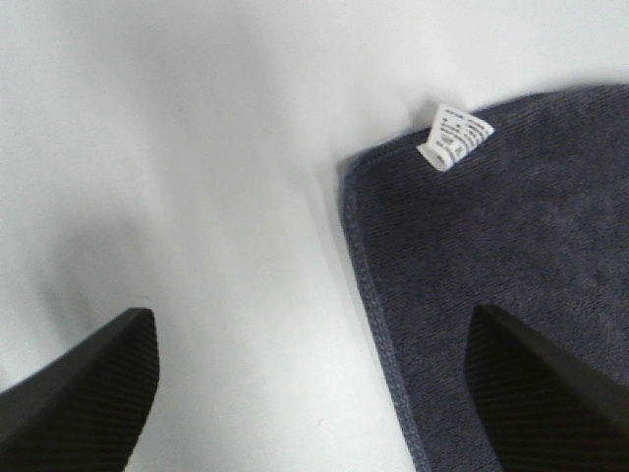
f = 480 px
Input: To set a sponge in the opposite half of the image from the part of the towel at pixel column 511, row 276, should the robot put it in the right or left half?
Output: left
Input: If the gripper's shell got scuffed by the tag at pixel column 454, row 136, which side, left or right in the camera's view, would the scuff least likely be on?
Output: left
